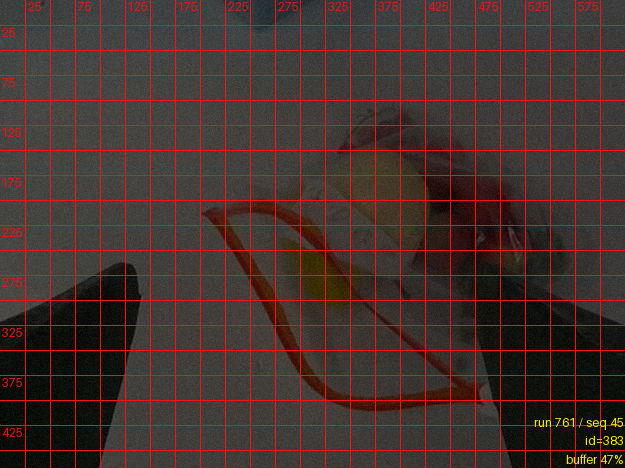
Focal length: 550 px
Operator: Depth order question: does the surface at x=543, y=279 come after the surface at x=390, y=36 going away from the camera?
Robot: no
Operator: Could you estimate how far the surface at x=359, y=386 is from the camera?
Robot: About 0.405 m from the camera.
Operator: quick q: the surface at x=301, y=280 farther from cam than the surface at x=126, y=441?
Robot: yes
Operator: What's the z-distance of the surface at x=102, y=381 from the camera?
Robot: Depth: 0.124 m.
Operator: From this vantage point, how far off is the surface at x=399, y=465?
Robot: Somewhere near 0.384 m.
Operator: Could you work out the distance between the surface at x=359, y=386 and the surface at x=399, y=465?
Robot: Roughly 0.059 m.
